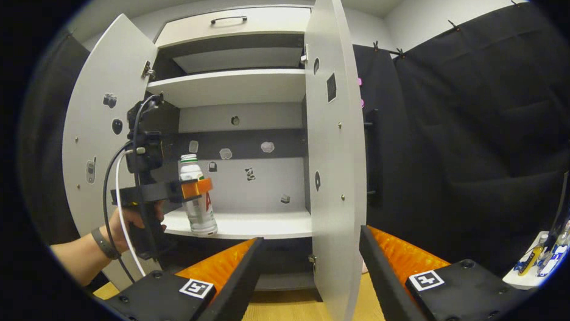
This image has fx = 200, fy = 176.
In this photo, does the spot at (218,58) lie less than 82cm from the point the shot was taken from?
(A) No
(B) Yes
B
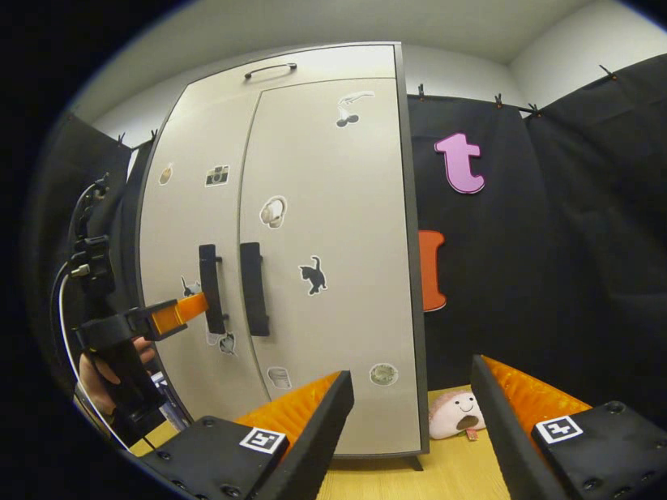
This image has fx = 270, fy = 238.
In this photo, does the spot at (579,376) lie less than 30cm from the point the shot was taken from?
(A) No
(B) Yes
A
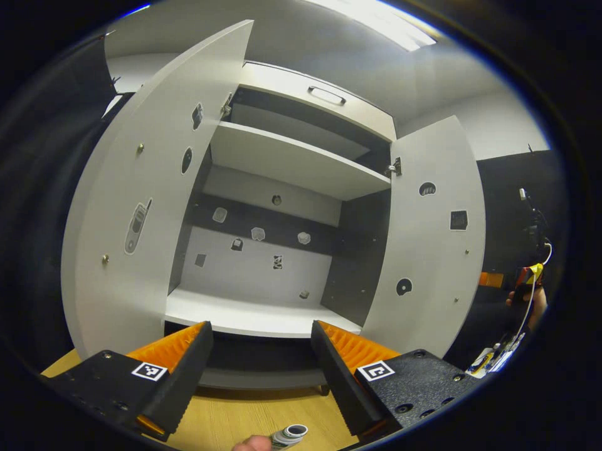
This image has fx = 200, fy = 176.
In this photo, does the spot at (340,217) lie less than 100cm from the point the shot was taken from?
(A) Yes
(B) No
A
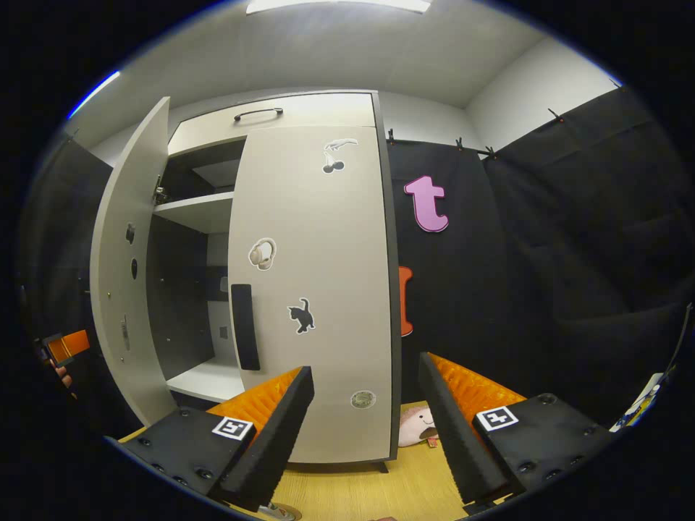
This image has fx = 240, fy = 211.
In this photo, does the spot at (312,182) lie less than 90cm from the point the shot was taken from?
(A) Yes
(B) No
A
